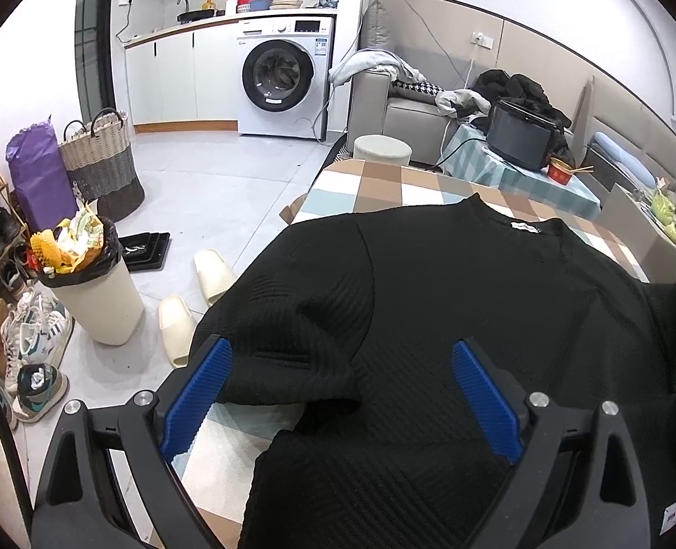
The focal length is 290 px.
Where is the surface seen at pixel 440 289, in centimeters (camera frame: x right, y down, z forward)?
(10.0, 1.5, 26.8)

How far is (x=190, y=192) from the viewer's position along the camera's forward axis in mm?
1312

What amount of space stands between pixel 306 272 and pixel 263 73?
1946 mm

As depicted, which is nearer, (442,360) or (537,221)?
(442,360)

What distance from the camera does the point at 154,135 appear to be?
77.29 inches

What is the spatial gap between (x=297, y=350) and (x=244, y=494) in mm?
111

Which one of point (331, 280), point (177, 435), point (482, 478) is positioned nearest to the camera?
point (177, 435)

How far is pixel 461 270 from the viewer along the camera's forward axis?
11.40 inches

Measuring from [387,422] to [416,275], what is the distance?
0.148m

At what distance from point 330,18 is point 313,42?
20.3 centimetres

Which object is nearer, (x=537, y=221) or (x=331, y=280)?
(x=331, y=280)

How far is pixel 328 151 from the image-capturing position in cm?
174.1

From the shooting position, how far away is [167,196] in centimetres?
126.6

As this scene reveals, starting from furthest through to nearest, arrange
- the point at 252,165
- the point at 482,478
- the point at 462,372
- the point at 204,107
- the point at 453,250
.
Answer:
the point at 204,107 > the point at 252,165 > the point at 453,250 > the point at 482,478 > the point at 462,372

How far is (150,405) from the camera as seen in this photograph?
0.065 m

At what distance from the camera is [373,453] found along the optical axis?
0.152 meters

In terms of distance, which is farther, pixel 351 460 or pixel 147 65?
pixel 147 65

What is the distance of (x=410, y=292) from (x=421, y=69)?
2323 millimetres

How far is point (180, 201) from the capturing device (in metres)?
1.249

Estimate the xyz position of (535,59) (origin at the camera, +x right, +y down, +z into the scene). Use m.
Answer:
(1.797, -1.897, 1.559)

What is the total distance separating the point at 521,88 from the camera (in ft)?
4.800

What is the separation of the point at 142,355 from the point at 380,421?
0.798 m

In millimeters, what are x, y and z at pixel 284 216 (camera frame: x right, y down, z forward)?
(-118, -128, 616)
